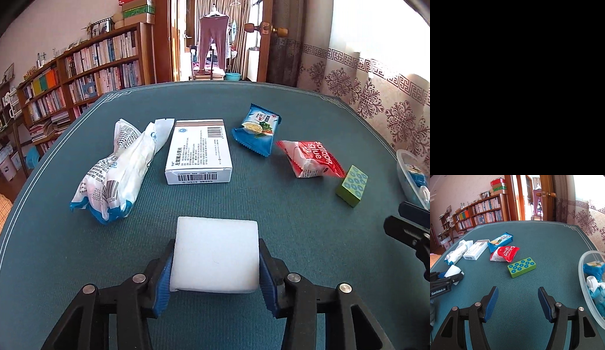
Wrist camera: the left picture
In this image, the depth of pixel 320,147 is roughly 8 inches.
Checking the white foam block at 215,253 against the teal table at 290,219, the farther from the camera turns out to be the teal table.
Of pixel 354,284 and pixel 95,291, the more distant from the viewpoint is pixel 354,284.
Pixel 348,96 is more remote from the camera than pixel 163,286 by 19 inches.
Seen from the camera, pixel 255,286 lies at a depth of 3 inches.
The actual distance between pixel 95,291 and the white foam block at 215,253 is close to 3 inches.
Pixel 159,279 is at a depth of 3 inches.
